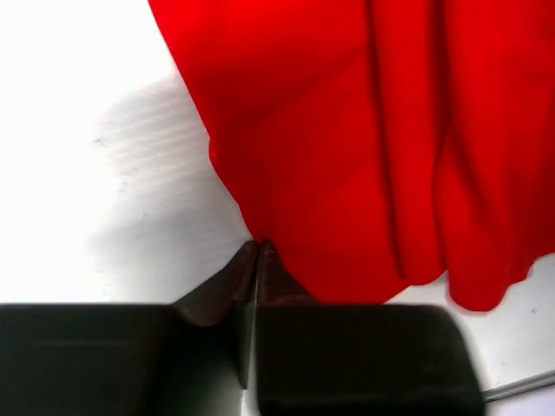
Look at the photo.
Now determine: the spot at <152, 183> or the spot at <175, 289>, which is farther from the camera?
The spot at <175, 289>, by depth.
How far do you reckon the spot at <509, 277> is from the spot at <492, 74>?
I'd say 105 mm.
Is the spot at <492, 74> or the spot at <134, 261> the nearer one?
The spot at <492, 74> is closer.
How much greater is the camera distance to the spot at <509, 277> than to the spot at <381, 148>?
It's 36 mm deeper.
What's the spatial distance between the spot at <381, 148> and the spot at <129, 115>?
Straight line: 95 mm.
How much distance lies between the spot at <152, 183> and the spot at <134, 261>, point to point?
~37 mm
